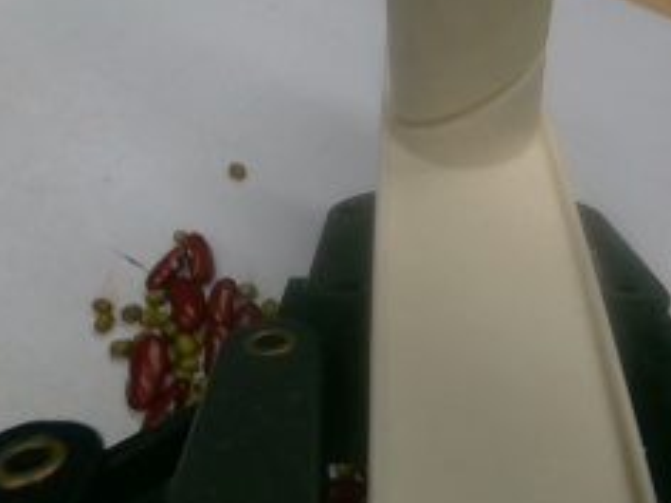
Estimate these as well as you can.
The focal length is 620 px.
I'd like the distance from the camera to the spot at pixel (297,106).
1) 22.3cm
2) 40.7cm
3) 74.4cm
1
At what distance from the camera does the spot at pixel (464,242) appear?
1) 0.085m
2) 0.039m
1
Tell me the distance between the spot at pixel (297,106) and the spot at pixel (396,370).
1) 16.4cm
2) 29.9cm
1
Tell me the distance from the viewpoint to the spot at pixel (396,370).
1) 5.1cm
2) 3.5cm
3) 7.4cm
3
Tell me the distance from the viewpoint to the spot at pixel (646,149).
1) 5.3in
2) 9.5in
2
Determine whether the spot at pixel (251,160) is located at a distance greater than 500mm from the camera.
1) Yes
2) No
2
